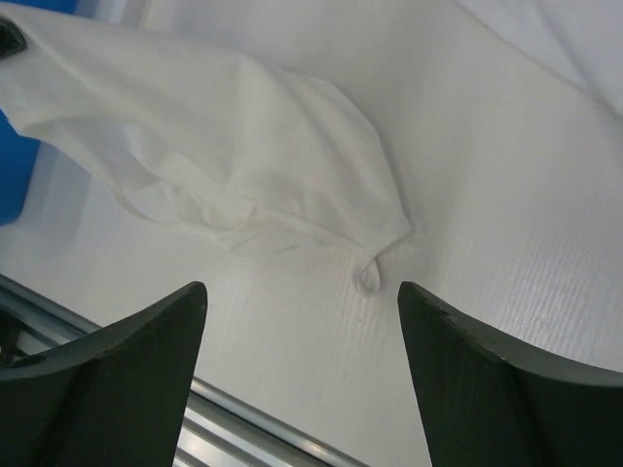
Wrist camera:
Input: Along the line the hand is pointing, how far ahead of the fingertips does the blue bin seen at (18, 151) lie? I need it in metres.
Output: 0.246 metres
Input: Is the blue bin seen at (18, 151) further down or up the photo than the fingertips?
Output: Up
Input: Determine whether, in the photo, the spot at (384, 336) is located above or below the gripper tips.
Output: Below
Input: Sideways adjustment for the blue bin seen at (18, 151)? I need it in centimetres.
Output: Left by 30.6 centimetres
